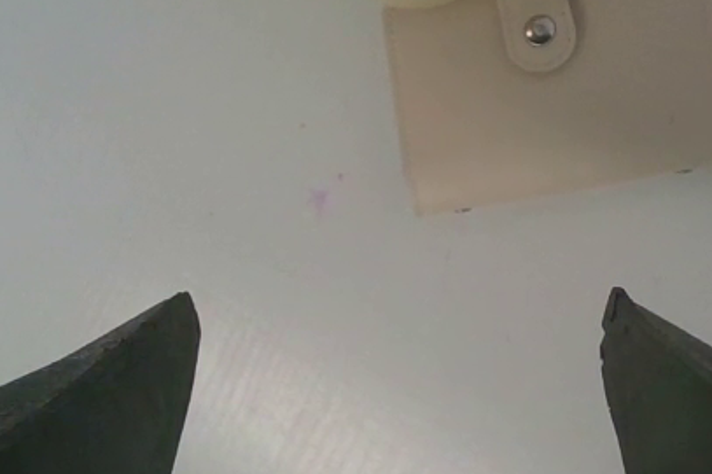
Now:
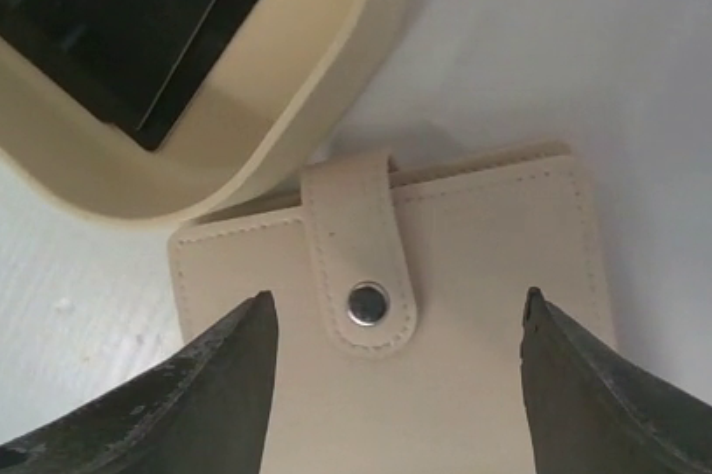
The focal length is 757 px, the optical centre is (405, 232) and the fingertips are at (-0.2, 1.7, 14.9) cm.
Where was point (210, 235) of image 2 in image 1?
[416, 1]
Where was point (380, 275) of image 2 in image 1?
[549, 9]
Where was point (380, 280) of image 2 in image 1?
[549, 13]
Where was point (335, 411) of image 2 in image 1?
[505, 120]
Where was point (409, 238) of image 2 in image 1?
out of view
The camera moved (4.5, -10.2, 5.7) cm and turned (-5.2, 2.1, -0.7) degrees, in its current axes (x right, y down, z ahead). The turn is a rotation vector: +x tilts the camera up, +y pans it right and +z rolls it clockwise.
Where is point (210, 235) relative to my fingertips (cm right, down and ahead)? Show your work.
Same point in image 1: (416, 1)
Lens distortion: small
Without the rotation = (416, 1) rotated by (5.2, -2.1, 0.7) degrees = (391, -76)
Shift in y = -76 - 235 = -311 px
Pixels from centre = -76 - 232 = -308 px
Depth = (focal length * move down - pixels from centre * move ahead) / shift = (757 * (-10.2) - (-308) * 5.7) / (-311) = (-7721.4 - (-1755.6)) / (-311) = -5965.8 / (-311) = 19.2 cm
Right of the camera = (x - centre x) * depth / focal length = (210 - 405) * 19.2 / 757 = -4.9 cm
Down from the camera = (y - centre y) * depth / focal length = (235 - 232) * 19.2 / 757 = 0.1 cm
From the fingertips = (right, down, depth) - fingertips = (-4.9, 0.1, 19.2) - (-0.2, 1.7, 14.9) = (-4.7, -1.6, 4.3) cm
If I closed now, would that point be between the fingertips? no
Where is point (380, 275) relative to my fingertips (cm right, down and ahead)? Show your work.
Same point in image 1: (549, 9)
Lens distortion: small
Without the rotation = (549, 9) rotated by (5.2, -2.1, 0.7) degrees = (528, -65)
Shift in y = -65 - 275 = -340 px
Pixels from centre = -65 - 232 = -297 px
Depth = (focal length * move down - pixels from centre * move ahead) / shift = (757 * (-10.2) - (-297) * 5.7) / (-340) = (-7721.4 - (-1692.9)) / (-340) = -6028.5 / (-340) = 17.7 cm
Right of the camera = (x - centre x) * depth / focal length = (380 - 405) * 17.7 / 757 = -0.6 cm
Down from the camera = (y - centre y) * depth / focal length = (275 - 232) * 17.7 / 757 = 1.0 cm
From the fingertips = (right, down, depth) - fingertips = (-0.6, 1.0, 17.7) - (-0.2, 1.7, 14.9) = (-0.4, -0.7, 2.8) cm
If I closed now, would that point be between the fingertips? no
